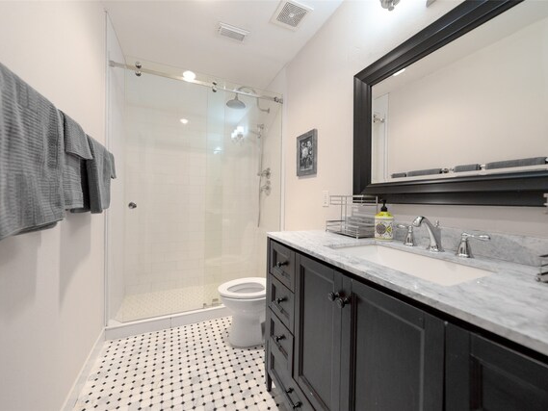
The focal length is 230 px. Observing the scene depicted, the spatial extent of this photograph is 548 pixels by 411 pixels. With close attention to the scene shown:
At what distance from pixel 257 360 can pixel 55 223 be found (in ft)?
4.58

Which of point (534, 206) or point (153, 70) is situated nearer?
point (534, 206)

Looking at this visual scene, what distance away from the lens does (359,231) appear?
50.2 inches

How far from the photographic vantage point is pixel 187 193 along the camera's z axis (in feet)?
8.40

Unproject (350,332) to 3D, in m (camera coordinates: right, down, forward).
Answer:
(0.23, 0.39, 0.71)

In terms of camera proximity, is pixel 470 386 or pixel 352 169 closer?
pixel 470 386

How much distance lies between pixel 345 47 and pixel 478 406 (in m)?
1.85

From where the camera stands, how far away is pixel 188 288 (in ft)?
8.22

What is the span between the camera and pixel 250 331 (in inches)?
68.1

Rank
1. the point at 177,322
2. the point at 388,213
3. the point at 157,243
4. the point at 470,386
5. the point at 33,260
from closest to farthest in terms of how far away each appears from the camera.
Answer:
the point at 470,386
the point at 33,260
the point at 388,213
the point at 177,322
the point at 157,243

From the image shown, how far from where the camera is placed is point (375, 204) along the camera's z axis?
1.33 meters

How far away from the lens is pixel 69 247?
3.94 ft

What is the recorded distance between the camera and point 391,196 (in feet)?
4.05

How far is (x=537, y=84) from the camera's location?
75 cm

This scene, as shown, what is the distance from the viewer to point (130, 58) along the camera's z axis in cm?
228

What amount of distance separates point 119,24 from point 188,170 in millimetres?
1291

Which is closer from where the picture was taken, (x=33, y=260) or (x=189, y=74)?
(x=33, y=260)

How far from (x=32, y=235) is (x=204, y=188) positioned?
1757 millimetres

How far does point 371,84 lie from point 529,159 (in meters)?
0.83

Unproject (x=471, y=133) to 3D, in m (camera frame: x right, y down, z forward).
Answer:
(0.77, -0.28, 0.91)

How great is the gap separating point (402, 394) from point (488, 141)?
2.96ft

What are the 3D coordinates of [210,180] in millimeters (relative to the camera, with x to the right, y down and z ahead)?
(-665, -263, 2457)

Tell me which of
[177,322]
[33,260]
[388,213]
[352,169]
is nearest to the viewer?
[33,260]
